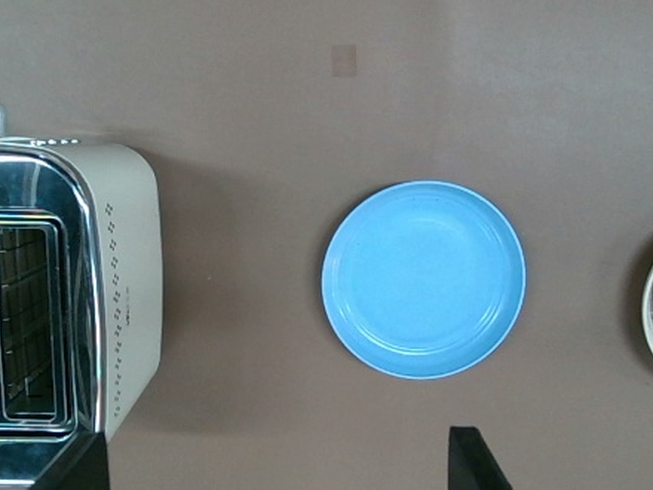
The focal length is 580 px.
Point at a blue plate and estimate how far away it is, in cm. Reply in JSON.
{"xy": [425, 263], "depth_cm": 57.2}
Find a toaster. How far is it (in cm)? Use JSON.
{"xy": [52, 219], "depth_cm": 38.3}
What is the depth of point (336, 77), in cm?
55.0
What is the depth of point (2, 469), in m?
0.411
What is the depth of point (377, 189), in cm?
56.7
